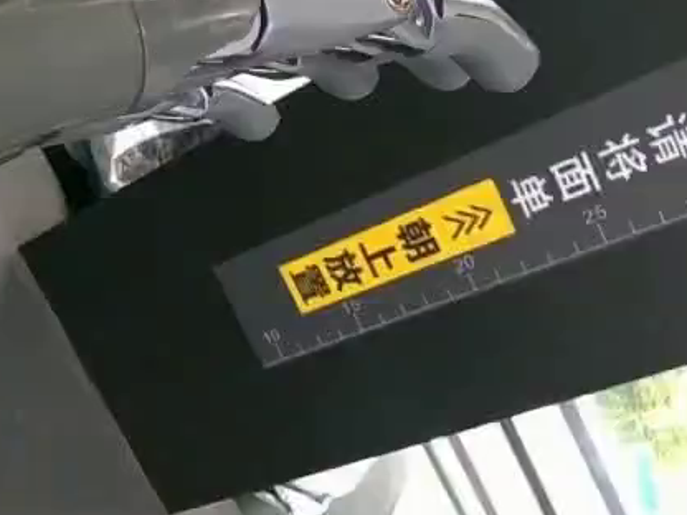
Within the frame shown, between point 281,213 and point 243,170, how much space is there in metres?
0.021

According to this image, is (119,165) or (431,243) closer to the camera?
(431,243)

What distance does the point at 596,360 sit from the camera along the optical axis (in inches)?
9.48

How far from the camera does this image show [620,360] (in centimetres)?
23.8

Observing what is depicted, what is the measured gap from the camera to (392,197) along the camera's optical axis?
0.249 metres

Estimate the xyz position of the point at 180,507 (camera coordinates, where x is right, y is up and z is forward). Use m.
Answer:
(-0.071, -0.110, 0.315)

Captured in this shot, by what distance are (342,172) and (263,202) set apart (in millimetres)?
33

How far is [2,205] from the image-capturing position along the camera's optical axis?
316 millimetres

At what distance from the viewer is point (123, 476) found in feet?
1.007

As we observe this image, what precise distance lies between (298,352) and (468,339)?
2.61 inches

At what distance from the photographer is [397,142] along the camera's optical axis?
9.61 inches

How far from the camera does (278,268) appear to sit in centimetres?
27.1

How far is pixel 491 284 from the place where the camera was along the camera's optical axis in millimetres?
246

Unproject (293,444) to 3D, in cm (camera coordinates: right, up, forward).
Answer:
(-2.0, -7.5, 28.8)

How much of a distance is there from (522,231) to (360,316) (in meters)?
0.067

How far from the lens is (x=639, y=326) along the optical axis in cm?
23.3

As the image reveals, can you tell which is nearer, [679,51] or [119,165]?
[679,51]

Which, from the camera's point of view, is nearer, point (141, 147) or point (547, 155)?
point (547, 155)

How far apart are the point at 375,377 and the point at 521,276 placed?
67 mm

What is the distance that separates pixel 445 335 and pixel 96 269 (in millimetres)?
147

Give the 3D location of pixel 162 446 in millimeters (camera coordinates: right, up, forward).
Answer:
(-78, -81, 309)
